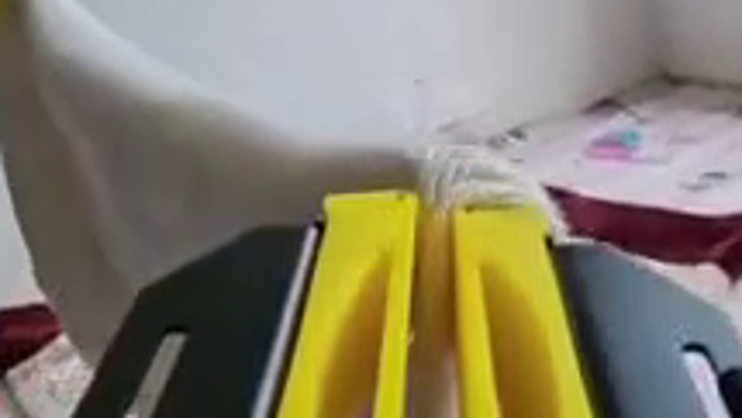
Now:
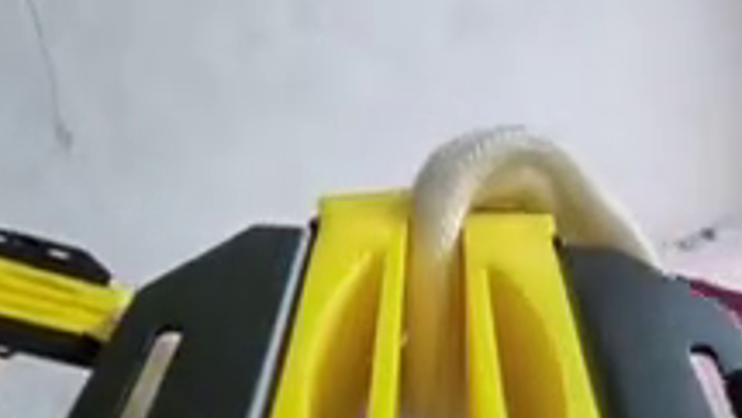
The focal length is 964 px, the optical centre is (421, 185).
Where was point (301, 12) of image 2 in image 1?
out of view
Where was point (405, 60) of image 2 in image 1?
out of view
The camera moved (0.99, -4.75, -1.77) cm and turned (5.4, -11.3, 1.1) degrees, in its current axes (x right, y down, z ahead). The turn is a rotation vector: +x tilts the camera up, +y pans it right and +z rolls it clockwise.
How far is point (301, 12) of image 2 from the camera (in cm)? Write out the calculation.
Match in image 1: out of view, so can't triangulate
Estimated depth ~ 266.0 cm
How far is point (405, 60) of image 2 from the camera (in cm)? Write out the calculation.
Match in image 1: out of view, so can't triangulate
Estimated depth ~ 277.1 cm
